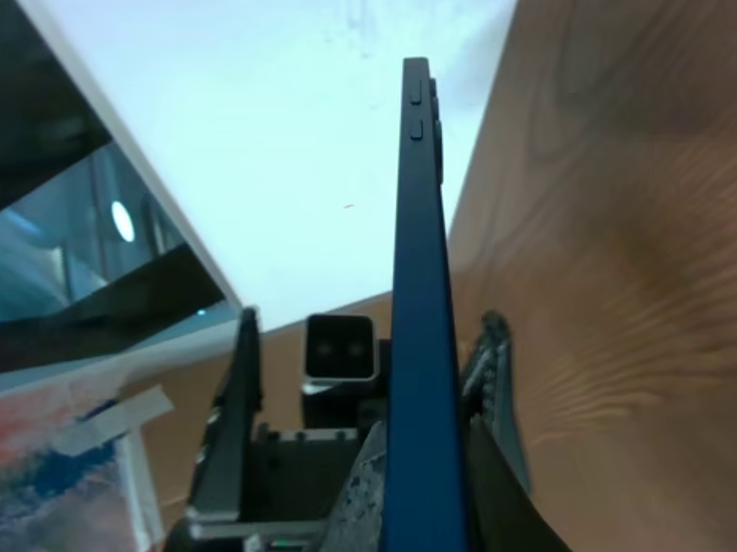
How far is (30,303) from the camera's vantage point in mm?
752

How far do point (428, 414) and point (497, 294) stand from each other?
647 millimetres

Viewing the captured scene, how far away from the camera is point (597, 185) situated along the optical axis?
403mm

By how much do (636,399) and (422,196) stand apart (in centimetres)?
42.0

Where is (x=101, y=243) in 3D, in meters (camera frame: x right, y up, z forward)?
(-0.328, 0.040, 0.663)

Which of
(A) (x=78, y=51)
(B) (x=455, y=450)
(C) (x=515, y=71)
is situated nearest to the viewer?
(B) (x=455, y=450)

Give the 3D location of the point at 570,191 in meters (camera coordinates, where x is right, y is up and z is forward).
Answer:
(0.182, 0.076, 0.445)

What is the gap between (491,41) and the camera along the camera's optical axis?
471mm

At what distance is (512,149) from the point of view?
52.8 centimetres

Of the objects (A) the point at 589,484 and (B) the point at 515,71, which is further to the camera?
(A) the point at 589,484

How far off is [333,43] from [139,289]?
52.0 cm

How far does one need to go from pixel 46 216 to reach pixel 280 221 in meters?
0.25

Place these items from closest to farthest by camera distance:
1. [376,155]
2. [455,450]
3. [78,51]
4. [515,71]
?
[455,450], [78,51], [515,71], [376,155]

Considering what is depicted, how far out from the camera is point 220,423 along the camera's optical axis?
197 mm

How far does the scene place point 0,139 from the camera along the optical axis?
48.9cm

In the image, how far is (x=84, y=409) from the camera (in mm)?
897

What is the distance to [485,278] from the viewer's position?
723mm

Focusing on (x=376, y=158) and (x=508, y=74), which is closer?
(x=508, y=74)

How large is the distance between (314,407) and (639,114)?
11.22 inches

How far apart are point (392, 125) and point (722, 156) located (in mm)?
335

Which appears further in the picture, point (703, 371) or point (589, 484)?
point (589, 484)

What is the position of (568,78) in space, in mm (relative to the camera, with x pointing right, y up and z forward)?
(161, 159, 396)

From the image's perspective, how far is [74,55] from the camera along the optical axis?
390 millimetres
